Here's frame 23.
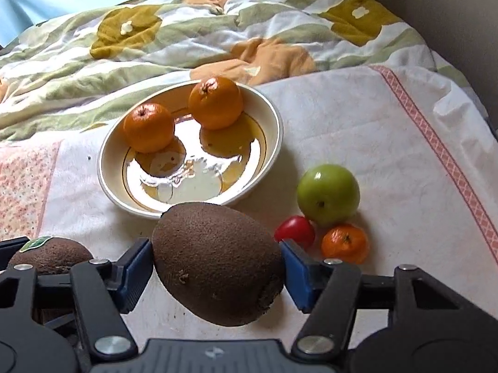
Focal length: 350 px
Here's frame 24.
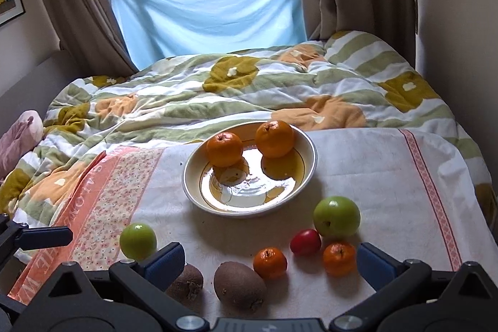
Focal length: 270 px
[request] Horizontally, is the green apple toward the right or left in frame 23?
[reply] right
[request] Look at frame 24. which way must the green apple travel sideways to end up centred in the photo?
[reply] left
